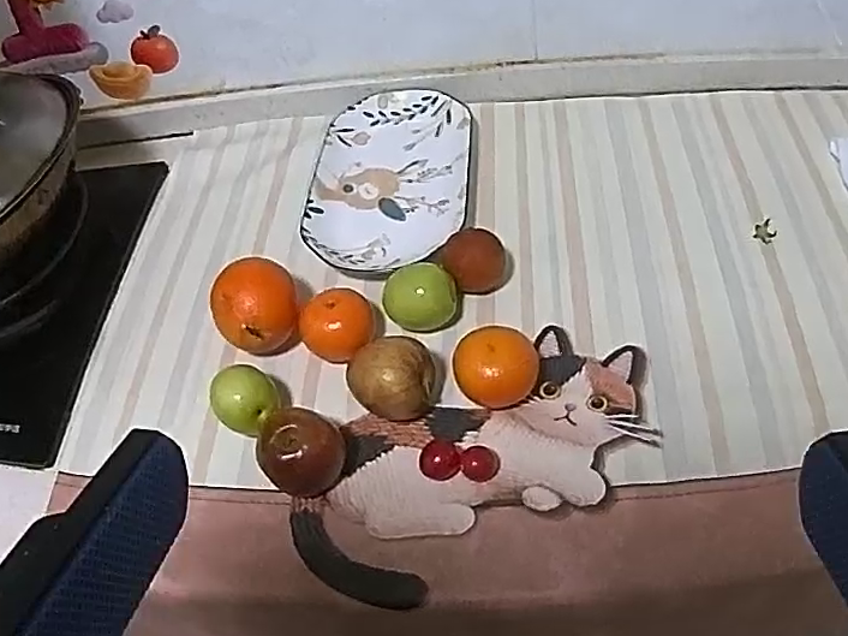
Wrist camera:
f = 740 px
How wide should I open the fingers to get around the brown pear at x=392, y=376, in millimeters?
Roughly 70 millimeters.

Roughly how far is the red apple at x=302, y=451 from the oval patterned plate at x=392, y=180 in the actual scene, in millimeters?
Roughly 335 millimeters.

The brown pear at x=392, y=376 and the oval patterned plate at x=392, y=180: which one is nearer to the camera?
The brown pear.

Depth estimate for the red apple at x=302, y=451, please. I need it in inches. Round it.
Roughly 19 inches.

